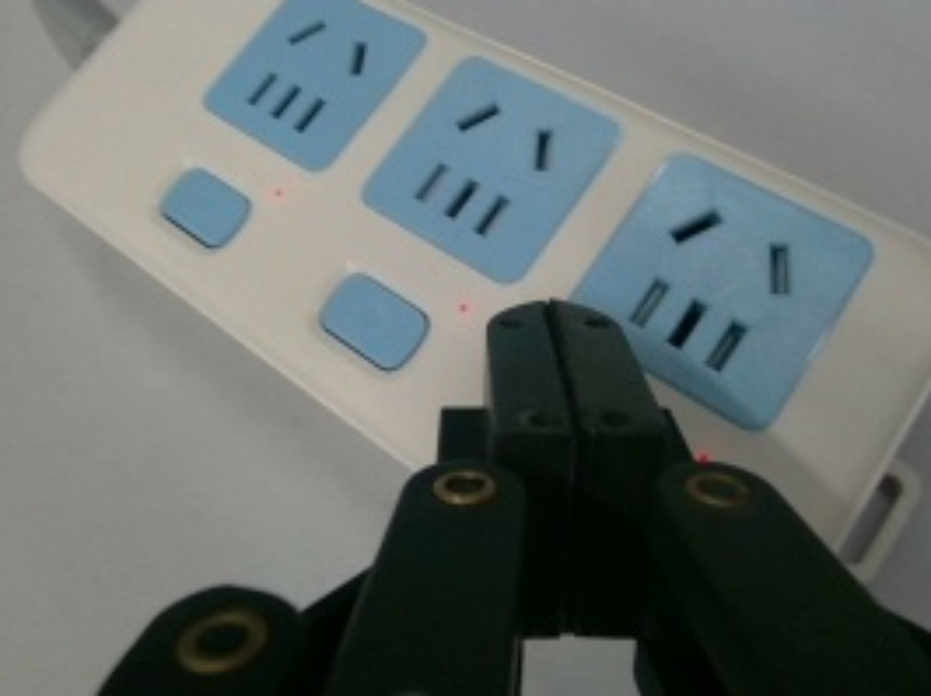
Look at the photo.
Width of the blue switch button please. I need it in inches. 0.4
What's the z-distance of the blue switch button from the camera in inches? 4.9
Using depth, how far is the blue switch button seen at (372, 316) from the white power strip seen at (257, 257) in inches? 1.0
